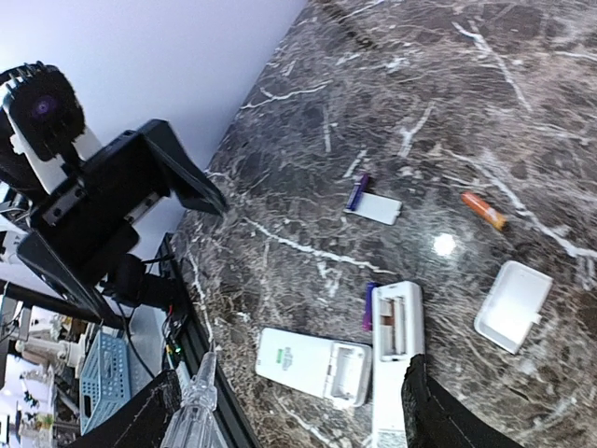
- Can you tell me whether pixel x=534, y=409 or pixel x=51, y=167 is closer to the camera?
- Pixel x=534, y=409.
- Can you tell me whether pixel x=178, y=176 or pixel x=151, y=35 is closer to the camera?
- Pixel x=178, y=176.
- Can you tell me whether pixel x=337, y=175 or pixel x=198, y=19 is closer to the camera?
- Pixel x=337, y=175.
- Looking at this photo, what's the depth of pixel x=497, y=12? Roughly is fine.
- 0.25m.
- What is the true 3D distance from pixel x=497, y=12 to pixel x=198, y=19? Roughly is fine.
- 0.60m.
